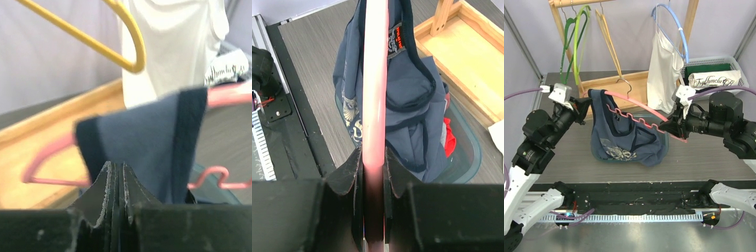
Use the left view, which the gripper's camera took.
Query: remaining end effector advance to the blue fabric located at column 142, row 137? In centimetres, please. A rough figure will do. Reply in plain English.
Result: Measured along the approach axis, the fingertips are short of the blue fabric located at column 142, row 137 by 2 cm.
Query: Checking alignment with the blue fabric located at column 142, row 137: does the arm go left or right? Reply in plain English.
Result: Relative to the gripper, the blue fabric located at column 142, row 137 is on the right.
